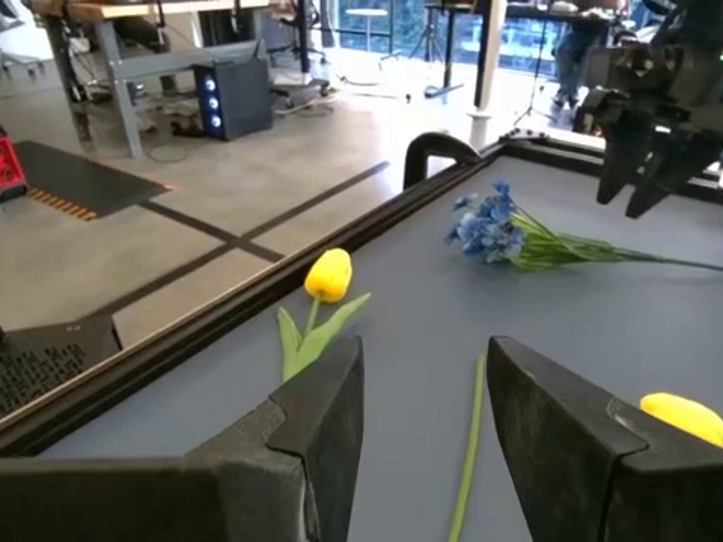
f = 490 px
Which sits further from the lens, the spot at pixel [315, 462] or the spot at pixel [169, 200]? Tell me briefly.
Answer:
That's the spot at pixel [169, 200].
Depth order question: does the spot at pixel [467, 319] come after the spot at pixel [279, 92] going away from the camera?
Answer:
No
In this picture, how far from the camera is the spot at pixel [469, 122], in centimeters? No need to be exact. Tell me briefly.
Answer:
I'd estimate 362 cm.
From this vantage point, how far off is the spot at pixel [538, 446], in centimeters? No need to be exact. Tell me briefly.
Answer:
The depth is 8 cm.
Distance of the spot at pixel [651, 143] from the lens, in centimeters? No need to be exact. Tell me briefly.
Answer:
Around 42 cm.
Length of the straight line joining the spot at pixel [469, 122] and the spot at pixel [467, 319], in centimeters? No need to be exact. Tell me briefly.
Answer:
About 351 cm.
